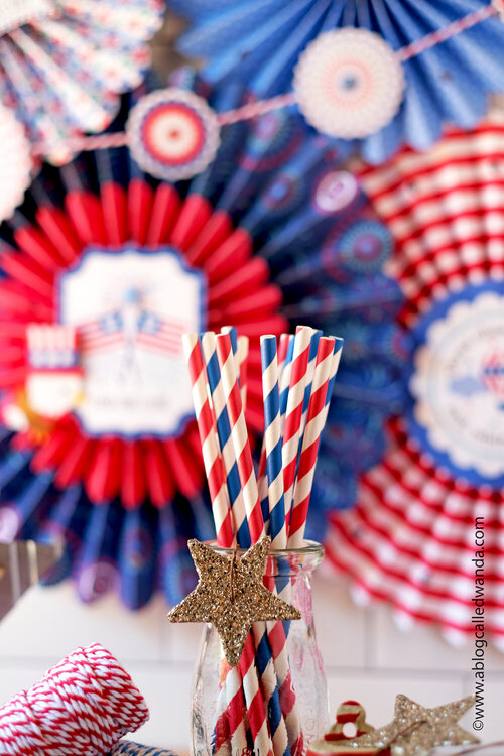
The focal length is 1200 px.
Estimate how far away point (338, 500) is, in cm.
82.9
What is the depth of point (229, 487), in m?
0.47
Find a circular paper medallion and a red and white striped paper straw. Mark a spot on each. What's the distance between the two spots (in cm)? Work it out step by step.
Circular paper medallion: at (349, 83), depth ≈ 82.2 cm
Red and white striped paper straw: at (209, 441), depth ≈ 47.8 cm
Difference in the image plane ≈ 24.1 cm
Depth difference = 82.2 − 47.8 = 34.4 cm
Straight-line distance = √(difference in the image plane² + depth difference²) = √(24.1² + 34.4²) = 42.0 cm
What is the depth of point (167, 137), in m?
0.83
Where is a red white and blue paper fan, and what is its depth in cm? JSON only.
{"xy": [172, 134], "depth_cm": 82.9}
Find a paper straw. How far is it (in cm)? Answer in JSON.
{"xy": [273, 443], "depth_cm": 47.7}
